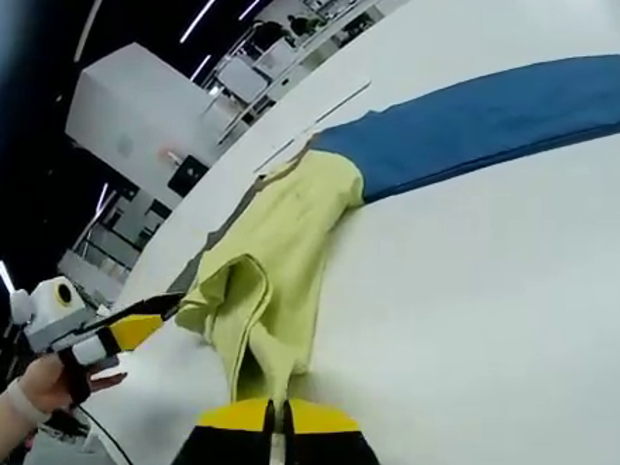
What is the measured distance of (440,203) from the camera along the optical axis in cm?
17.2

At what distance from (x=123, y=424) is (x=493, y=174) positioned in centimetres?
51.9

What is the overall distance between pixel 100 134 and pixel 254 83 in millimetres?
1814

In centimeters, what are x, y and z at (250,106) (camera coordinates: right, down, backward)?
(-47.7, -107.9, -232.8)

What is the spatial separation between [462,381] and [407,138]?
0.196m

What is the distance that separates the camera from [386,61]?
16.77 inches

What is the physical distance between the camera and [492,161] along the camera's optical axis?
155mm

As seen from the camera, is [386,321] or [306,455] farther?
[386,321]

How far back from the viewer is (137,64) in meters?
2.458

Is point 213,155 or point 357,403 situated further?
point 213,155

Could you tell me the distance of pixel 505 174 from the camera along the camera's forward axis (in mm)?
144

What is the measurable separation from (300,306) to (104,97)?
3156mm

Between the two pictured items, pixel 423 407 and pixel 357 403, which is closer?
pixel 423 407

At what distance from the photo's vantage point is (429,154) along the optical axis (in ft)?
0.661

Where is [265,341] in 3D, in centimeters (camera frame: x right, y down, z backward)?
(-2.4, 6.2, -16.0)

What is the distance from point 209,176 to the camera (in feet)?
3.848

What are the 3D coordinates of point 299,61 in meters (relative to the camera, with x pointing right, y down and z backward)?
(-0.042, -1.328, -2.030)

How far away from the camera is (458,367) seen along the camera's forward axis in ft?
0.340

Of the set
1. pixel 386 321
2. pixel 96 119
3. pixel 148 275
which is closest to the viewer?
pixel 386 321

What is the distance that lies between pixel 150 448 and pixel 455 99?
45.1 centimetres

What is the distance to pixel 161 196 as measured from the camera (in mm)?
3017

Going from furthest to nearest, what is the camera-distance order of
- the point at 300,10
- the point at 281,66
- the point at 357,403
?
the point at 300,10, the point at 281,66, the point at 357,403

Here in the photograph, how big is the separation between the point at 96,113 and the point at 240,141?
2437mm
